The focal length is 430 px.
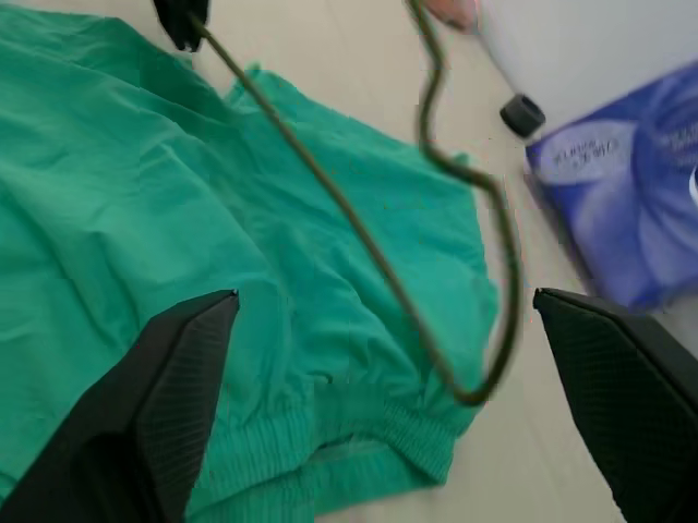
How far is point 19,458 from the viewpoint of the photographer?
0.147 meters

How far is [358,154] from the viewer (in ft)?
1.168

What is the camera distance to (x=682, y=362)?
66 mm

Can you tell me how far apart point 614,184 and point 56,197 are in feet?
1.705

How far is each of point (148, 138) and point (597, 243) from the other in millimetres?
452

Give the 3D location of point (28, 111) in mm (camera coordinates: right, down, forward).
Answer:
(-165, -78, 220)

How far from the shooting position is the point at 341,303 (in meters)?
0.249

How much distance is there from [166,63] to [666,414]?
33.2 centimetres

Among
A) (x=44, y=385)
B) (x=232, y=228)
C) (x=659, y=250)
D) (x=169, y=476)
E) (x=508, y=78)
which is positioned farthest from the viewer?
(x=508, y=78)

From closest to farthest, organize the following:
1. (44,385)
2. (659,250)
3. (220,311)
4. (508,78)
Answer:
(220,311), (44,385), (659,250), (508,78)

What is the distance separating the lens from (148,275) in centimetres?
19.0

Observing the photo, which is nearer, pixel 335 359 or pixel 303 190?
pixel 335 359

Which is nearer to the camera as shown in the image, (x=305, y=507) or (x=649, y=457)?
(x=649, y=457)

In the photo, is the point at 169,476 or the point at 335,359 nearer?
the point at 169,476

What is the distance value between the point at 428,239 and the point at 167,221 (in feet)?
0.706

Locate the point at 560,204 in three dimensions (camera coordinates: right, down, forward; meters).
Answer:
(0.252, -0.067, 0.500)

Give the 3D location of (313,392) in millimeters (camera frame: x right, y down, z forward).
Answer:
(-16, 66, 217)

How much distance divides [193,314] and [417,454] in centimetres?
20.4

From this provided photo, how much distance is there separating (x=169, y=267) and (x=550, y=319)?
162 millimetres

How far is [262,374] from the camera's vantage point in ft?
0.660

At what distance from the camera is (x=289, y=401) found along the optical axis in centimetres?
20.5

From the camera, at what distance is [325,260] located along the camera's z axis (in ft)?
0.903

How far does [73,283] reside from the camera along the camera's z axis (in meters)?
0.185
